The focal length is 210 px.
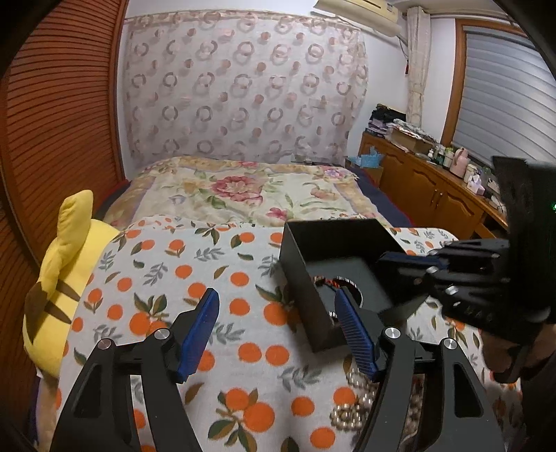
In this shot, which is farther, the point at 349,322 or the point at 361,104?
the point at 361,104

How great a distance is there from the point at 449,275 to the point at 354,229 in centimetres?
15.7

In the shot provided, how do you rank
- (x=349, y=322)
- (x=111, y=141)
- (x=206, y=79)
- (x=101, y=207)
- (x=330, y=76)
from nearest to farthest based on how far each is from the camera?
(x=349, y=322) < (x=101, y=207) < (x=111, y=141) < (x=206, y=79) < (x=330, y=76)

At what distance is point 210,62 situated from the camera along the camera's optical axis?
131.2 centimetres

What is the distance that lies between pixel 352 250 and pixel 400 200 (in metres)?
1.65

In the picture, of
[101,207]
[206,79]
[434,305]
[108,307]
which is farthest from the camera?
[206,79]

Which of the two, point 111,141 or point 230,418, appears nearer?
point 230,418

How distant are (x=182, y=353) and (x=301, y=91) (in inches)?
83.45

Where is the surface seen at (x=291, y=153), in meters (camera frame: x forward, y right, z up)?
(2.030, 0.136, 0.836)

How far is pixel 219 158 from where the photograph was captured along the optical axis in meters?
1.91

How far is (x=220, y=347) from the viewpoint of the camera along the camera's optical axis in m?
0.17

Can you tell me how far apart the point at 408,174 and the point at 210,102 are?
5.919 feet

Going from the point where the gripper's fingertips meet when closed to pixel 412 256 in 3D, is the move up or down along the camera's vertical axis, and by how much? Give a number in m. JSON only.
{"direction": "up", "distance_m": 0.019}

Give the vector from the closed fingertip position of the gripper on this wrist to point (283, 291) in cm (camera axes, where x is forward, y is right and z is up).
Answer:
(9.9, 0.6, -2.5)

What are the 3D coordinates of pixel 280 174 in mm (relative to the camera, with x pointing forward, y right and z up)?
(1237, 17, 374)

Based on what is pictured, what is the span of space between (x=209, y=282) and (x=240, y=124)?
6.178 feet

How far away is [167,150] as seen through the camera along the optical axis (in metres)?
1.72

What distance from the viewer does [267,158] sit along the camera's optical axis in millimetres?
2017

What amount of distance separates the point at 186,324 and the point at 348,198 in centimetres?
111.6

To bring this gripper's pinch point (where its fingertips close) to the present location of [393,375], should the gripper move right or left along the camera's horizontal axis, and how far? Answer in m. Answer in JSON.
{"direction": "right", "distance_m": 0.038}

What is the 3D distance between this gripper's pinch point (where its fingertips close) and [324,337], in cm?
6.2

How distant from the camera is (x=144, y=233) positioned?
27.1cm

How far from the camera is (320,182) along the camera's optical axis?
48.01 inches

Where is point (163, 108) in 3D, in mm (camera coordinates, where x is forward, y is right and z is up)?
(1461, -1023, 1148)

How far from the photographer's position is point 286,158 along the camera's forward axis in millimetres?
2059

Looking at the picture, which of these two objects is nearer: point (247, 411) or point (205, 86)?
point (247, 411)

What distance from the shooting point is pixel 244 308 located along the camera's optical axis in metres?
0.21
